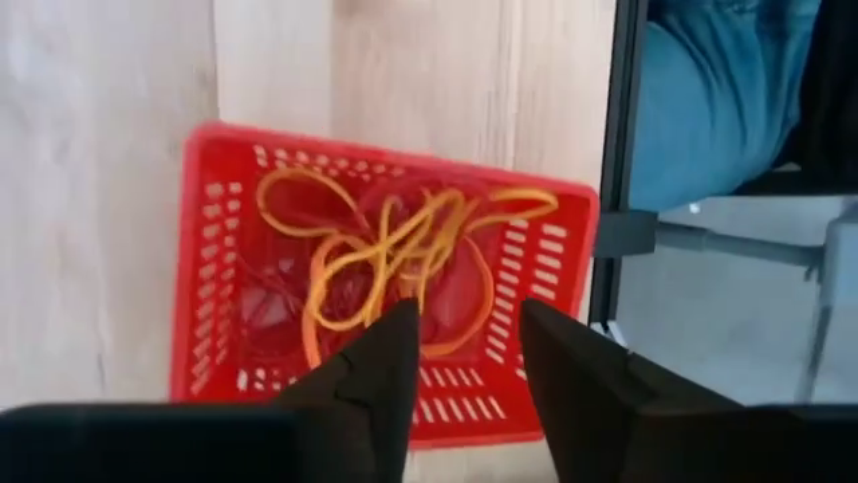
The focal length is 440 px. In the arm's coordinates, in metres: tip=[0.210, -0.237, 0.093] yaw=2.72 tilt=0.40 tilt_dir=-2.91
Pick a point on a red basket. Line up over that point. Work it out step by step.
Red basket: pixel (215, 242)
Going straight down, the gripper lands at: (394, 269)
Error right in the picture ≈ -0.068 m
Error up in the picture ≈ 0.015 m
Picture right, in the arm's axes = (cos(yaw), sin(yaw)) = (cos(2.72), sin(2.72)) = (-0.912, 0.409)
Picture up, in the arm's axes = (-sin(yaw), cos(yaw)) = (-0.409, -0.912)
Move = error right × picture right + error up × picture up = -0.068 × (-0.912, 0.409) + 0.015 × (-0.409, -0.912) = (0.056, -0.041) m
New position = tip + move = (0.210, -0.237) + (0.056, -0.041) = (0.266, -0.278) m
Distance to move = √(0.056² + (-0.041)²) = 0.069 m
Lined up already (within 0.02 m)? 0.069 ≥ 0.02, so no
